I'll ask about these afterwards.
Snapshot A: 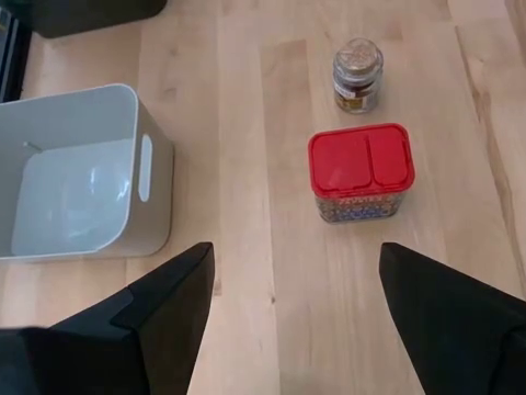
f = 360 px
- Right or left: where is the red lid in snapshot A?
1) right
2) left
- 1
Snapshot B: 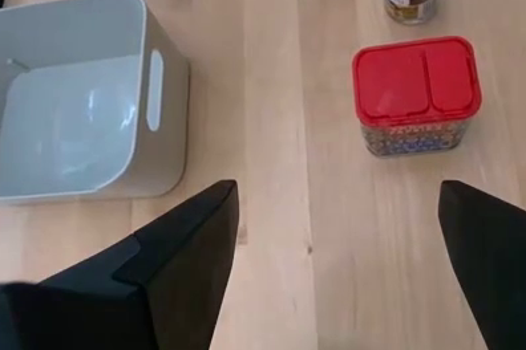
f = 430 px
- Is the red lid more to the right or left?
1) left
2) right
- 2
